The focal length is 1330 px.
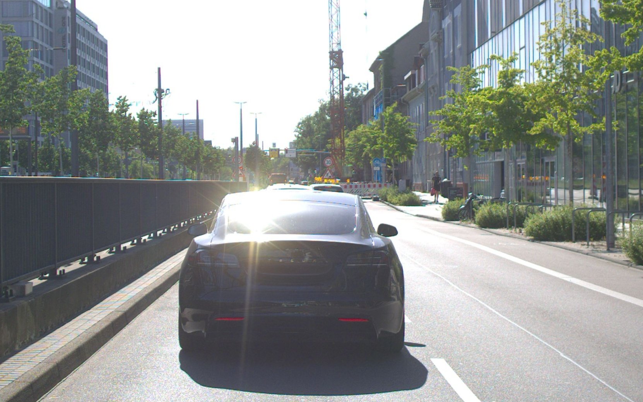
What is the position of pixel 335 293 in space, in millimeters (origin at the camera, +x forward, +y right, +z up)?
(10441, 108, -722)

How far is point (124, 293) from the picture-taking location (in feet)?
52.4

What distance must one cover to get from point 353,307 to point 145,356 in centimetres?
210

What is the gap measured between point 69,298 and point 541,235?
25.5m

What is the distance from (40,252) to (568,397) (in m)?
5.08

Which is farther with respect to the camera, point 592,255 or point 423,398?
point 592,255

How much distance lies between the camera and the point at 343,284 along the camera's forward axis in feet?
34.2

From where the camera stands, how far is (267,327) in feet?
34.2

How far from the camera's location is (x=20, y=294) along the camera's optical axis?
11172 millimetres

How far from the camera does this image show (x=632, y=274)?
2281cm

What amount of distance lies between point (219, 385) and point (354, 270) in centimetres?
145

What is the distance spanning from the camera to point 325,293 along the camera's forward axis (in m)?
10.5

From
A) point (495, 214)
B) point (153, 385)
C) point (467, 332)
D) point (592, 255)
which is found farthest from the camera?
point (495, 214)

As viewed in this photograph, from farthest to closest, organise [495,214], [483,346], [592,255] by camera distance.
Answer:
[495,214]
[592,255]
[483,346]

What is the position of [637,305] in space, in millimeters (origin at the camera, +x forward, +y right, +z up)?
(16867, 4014, -1311)

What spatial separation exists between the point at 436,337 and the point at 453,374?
2414 millimetres

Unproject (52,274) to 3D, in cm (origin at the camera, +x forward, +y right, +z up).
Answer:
(1257, -256, -69)

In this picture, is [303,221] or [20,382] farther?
[303,221]

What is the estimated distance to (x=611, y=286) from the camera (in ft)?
65.2

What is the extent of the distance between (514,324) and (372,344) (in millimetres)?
4274

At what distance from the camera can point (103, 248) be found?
51.5ft

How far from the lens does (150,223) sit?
67.1 feet

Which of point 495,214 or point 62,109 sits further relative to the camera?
point 62,109
